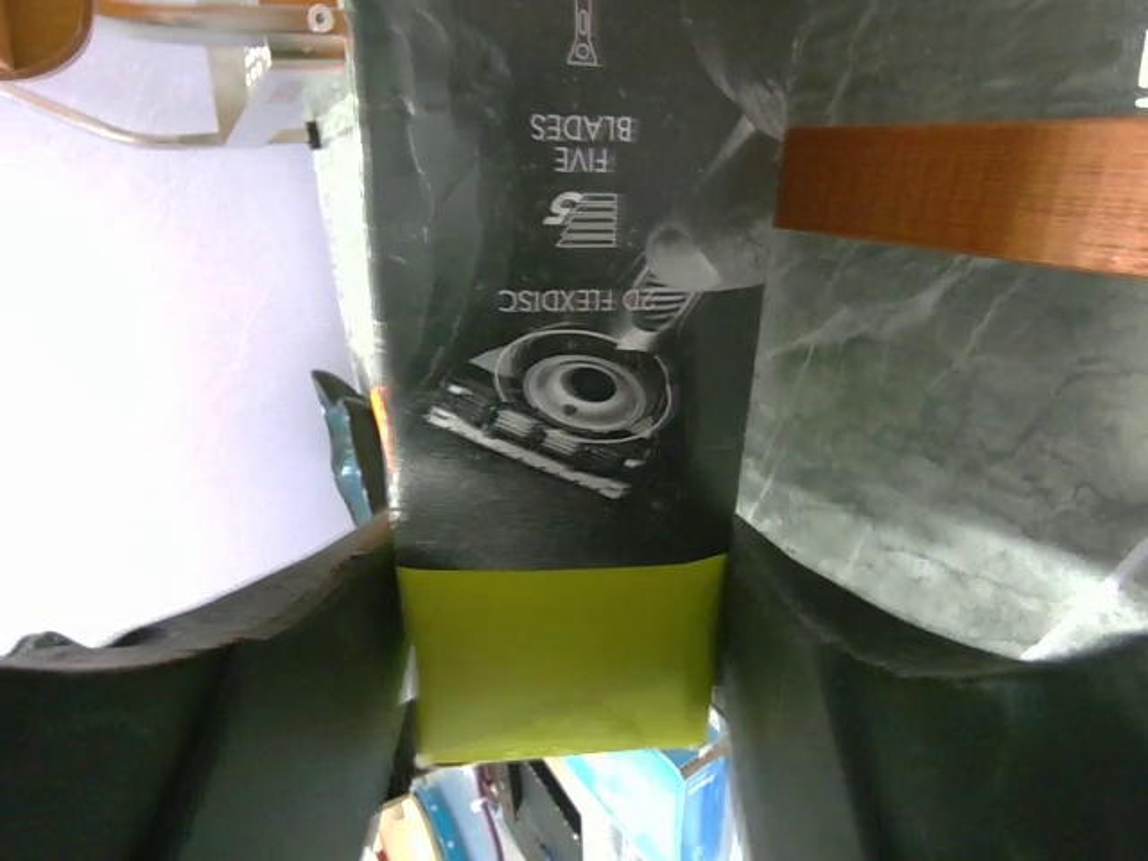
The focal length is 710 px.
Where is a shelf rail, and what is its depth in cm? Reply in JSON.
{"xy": [960, 189], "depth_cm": 11.2}
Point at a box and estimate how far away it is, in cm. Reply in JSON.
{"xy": [556, 359], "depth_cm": 10.1}
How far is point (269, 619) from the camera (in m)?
0.083
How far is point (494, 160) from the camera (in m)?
0.091
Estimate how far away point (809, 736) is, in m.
0.077
